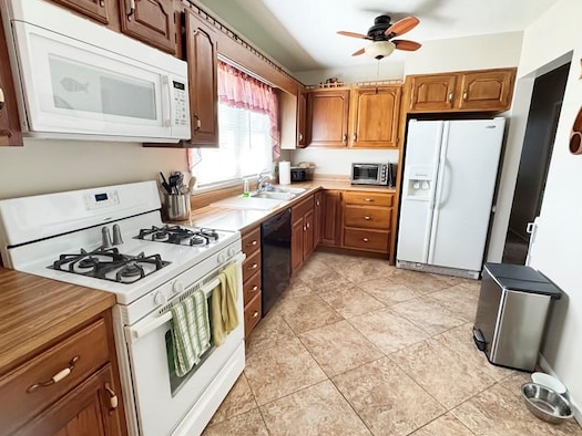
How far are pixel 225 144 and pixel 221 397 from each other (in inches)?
81.2

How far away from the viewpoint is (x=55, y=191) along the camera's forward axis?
1310 millimetres

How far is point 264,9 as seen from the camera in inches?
87.1

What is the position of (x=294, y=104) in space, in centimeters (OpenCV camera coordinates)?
(4, -143, 350)

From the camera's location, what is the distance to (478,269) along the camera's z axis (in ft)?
10.1

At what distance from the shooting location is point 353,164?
12.2 ft

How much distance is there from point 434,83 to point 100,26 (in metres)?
2.99

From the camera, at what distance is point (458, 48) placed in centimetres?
281

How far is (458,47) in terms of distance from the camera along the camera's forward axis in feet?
9.21

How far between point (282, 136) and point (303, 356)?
263 cm

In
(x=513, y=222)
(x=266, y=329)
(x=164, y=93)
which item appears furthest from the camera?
(x=513, y=222)

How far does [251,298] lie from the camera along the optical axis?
2003 millimetres

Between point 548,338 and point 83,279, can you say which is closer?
point 83,279

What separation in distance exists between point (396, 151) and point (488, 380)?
8.90 ft

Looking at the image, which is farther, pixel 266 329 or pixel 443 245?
pixel 443 245

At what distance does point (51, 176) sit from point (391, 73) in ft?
12.3

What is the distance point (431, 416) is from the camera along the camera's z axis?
157cm

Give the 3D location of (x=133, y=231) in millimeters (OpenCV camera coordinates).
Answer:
(-876, 72, 1592)

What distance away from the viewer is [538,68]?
2.34m

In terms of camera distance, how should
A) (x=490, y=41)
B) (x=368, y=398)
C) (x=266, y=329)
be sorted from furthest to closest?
(x=490, y=41), (x=266, y=329), (x=368, y=398)

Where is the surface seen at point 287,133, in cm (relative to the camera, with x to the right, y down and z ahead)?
(-4, -110, 363)

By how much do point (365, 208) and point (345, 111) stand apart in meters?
1.26

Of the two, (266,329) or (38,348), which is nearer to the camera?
(38,348)
